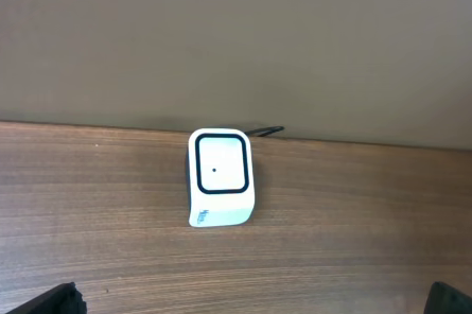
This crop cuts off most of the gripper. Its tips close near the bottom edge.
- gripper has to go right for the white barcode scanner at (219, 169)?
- no
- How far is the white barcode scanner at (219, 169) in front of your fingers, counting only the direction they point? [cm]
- about 36.1 centimeters
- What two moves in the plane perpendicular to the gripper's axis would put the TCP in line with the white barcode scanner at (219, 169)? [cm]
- left by 4.8 centimeters; down by 12.3 centimeters
